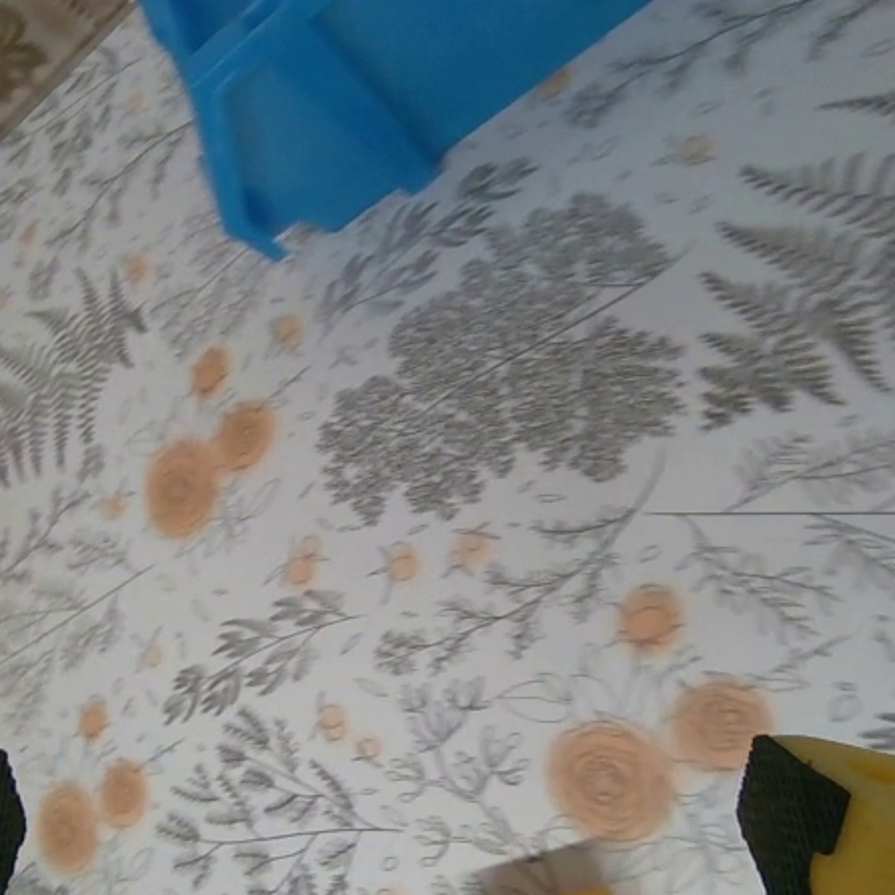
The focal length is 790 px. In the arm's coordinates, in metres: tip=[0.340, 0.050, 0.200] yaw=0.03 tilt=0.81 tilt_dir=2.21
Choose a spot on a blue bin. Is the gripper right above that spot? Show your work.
Blue bin: pixel (347, 91)
Spot straight below the gripper: (670, 684)
Gap right in the picture ≈ -0.070 m
Gap up in the picture ≈ 0.193 m
Picture right, in the arm's axes = (cos(yaw), sin(yaw)) = (cos(0.03), sin(0.03)) = (1.000, 0.030)
Picture up, in the arm's axes = (-sin(yaw), cos(yaw)) = (-0.030, 1.000)
Move = gap right × picture right + gap up × picture up = -0.070 × (1.000, 0.030) + 0.193 × (-0.030, 1.000) = (-0.076, 0.191) m
Goal = tip + move = (0.340, 0.050) + (-0.076, 0.191) = (0.264, 0.241) m
Distance to move = √((-0.076)² + 0.191²) = 0.206 m
Lined up (within 0.02 m)? 0.206 ≥ 0.02, so no
